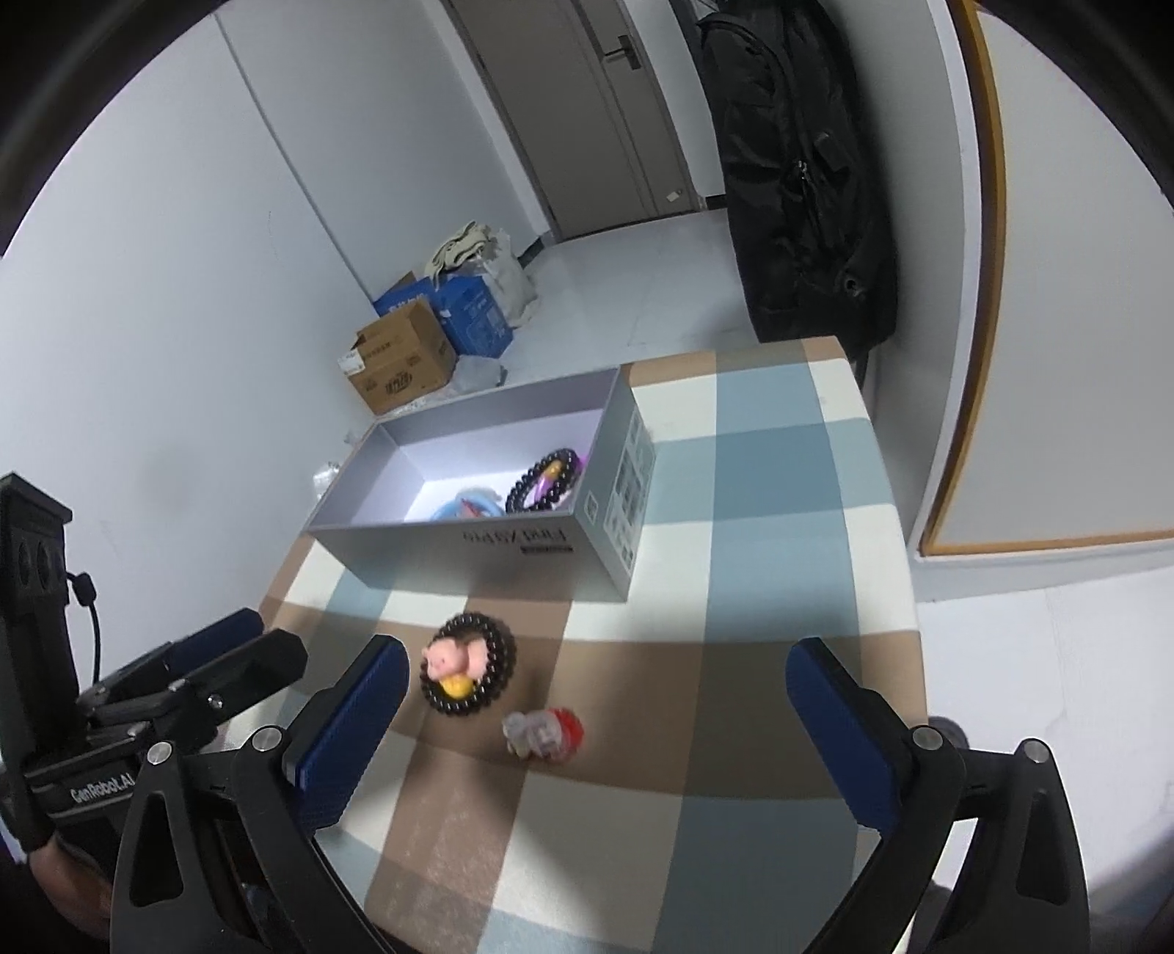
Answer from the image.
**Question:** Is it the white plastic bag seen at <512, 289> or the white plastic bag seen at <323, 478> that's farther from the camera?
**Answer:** the white plastic bag seen at <512, 289>

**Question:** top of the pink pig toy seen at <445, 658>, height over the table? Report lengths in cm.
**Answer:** Its top is 2.1 cm up.

